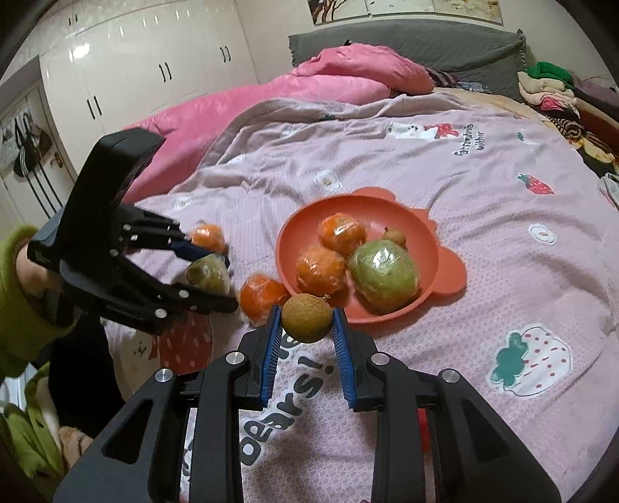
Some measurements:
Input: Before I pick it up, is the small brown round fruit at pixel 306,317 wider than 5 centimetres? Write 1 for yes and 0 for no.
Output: 0
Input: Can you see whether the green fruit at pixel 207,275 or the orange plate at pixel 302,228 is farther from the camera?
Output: The orange plate is further away.
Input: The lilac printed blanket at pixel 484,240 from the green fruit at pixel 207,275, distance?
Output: That's roughly 24.5 centimetres.
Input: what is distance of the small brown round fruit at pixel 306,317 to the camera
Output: Around 10.7 centimetres.
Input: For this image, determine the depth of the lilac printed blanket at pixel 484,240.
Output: Roughly 17.3 centimetres.
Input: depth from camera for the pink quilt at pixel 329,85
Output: I'd estimate 54.9 centimetres.
